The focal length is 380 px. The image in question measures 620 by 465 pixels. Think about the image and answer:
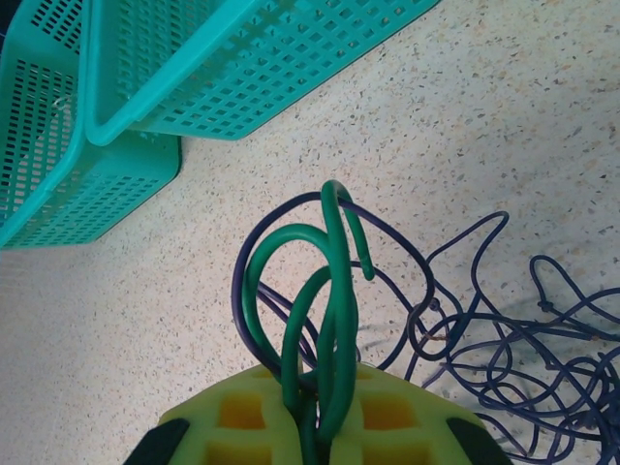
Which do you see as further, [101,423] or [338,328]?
[101,423]

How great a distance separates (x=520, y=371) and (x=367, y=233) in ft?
0.341

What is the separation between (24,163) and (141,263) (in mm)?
222

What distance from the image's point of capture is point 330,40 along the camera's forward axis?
0.725ft

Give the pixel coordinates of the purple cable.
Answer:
[505, 339]

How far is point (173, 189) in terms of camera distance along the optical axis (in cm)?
36.8

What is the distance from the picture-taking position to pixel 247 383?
0.076 meters

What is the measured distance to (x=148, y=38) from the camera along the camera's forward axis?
1.003 ft

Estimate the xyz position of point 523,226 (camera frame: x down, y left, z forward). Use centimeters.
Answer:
(-0.5, -9.8, 17.4)

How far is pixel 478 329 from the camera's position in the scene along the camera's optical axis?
0.178m

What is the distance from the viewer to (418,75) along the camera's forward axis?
8.80 inches

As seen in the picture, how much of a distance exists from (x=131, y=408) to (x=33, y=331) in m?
0.297

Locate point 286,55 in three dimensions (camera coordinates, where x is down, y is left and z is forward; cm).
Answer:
(-10.8, 1.5, 22.5)

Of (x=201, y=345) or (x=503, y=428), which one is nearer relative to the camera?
(x=503, y=428)

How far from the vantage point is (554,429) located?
0.149 metres

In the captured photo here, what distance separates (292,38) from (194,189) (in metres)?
0.181

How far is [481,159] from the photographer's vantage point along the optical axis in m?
0.192

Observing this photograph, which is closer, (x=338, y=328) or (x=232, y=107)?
(x=338, y=328)
